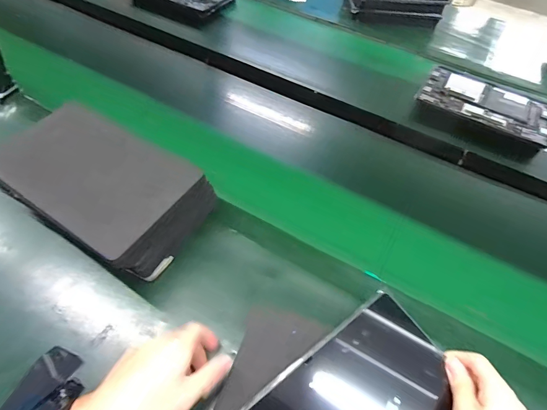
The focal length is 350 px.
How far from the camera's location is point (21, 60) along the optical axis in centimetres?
61.3

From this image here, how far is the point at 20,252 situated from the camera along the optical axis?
49.2cm

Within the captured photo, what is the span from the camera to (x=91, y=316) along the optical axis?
0.433 meters

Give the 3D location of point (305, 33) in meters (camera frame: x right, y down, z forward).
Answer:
(0.083, -0.440, 0.887)

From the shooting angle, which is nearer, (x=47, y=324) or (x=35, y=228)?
(x=47, y=324)

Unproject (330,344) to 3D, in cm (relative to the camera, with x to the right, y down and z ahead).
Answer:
(6.3, 15.5, 38.2)

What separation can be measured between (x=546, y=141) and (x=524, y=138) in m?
0.036

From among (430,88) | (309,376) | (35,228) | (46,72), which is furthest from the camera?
(430,88)

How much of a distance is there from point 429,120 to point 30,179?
67.8 centimetres

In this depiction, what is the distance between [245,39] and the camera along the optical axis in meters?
0.879

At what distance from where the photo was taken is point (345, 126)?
27.41 inches

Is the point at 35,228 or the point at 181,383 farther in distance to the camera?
the point at 35,228

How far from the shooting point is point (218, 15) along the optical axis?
0.907 m

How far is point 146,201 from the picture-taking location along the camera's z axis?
0.434 metres

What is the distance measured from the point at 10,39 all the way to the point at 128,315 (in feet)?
1.651

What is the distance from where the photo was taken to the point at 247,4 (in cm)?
94.8

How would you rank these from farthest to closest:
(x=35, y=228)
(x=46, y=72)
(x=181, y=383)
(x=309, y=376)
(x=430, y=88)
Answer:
(x=430, y=88) > (x=46, y=72) > (x=35, y=228) > (x=309, y=376) > (x=181, y=383)

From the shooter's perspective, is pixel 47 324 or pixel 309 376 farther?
pixel 47 324

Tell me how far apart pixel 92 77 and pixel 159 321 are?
0.527 meters

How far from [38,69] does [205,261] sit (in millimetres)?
496

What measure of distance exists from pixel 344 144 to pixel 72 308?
1.795 ft

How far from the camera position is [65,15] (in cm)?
61.9

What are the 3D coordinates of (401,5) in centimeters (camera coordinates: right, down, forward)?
(34.2, -53.3, 92.0)
